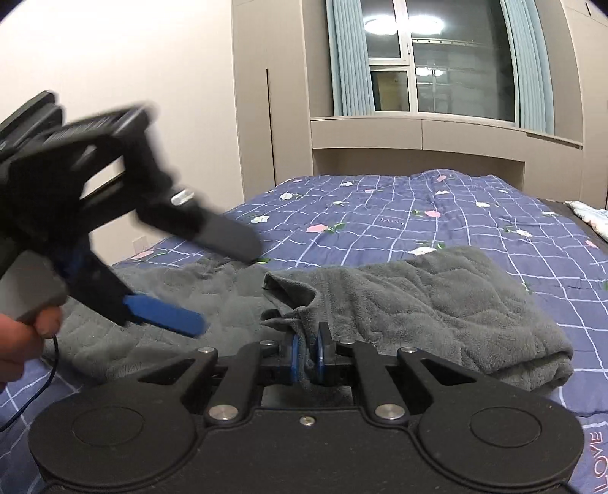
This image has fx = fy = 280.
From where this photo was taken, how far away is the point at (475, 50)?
I'd estimate 1654 millimeters.
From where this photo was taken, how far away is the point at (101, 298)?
I'd estimate 144 millimeters.
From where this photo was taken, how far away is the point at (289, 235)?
I'd estimate 553 millimeters.
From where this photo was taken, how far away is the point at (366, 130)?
I'd estimate 1601 millimeters.
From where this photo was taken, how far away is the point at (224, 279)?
I'd estimate 330 millimeters.
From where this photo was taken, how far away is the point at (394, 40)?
I'd estimate 1778 millimeters.
